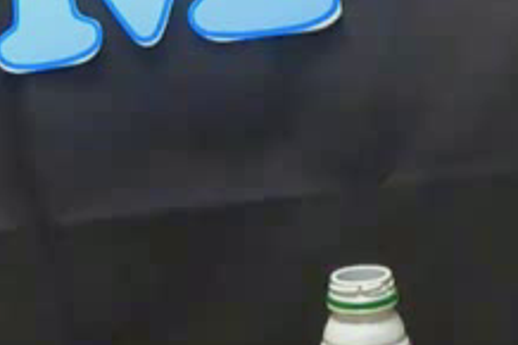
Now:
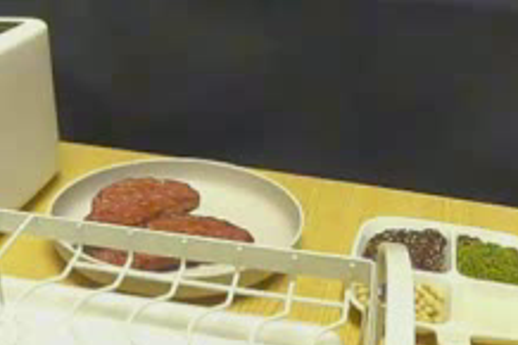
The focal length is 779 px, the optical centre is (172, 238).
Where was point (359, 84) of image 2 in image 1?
[64, 307]
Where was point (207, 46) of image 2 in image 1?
out of view
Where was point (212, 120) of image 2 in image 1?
out of view
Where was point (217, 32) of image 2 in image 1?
out of view
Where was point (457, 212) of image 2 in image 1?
out of view
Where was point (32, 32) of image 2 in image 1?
out of view
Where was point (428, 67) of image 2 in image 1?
[126, 279]
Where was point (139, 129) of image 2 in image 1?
out of view
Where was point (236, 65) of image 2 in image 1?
out of view
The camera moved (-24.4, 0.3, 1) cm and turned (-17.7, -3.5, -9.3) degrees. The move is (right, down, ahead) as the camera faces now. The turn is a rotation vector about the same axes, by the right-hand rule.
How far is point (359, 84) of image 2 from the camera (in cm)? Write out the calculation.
Match in image 1: (64, 307)
Lens distortion: too large to triangulate
Estimated depth ~ 76.3 cm
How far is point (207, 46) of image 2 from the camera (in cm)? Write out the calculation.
Match in image 1: out of view, so can't triangulate
Estimated depth ~ 78.7 cm
